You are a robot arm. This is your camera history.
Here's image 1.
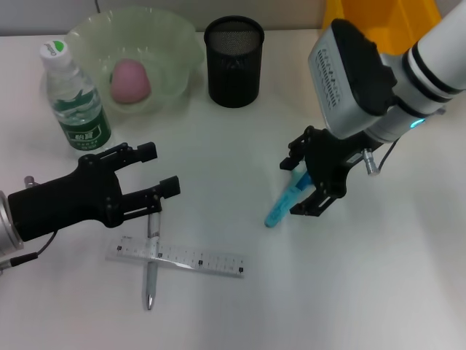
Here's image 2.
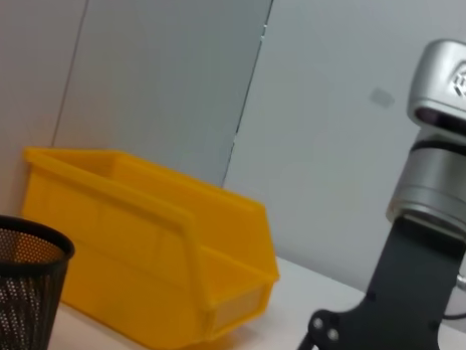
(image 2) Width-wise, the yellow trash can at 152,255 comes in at 23.8 cm.
